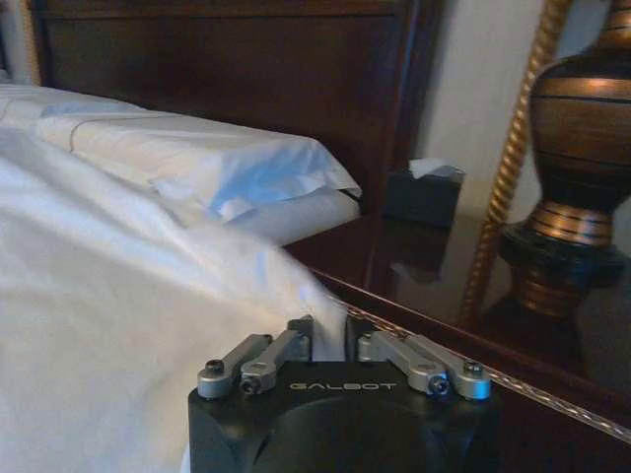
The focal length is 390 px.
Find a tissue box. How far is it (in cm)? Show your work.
Position in the image: (426, 201)
Edge pixels: (387, 185), (456, 199)
Apparent span = sqrt((456 - 387)^2 + (199 - 185)^2) = 70 px
Real span ≈ 11.6 cm
Depth = focal length * real span / apparent span = 390 * 11.6 / 70 = 64.6 cm
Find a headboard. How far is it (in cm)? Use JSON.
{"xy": [333, 71], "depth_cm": 90.2}
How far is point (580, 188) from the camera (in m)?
0.483
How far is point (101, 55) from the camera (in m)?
1.443
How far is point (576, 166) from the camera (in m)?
0.469
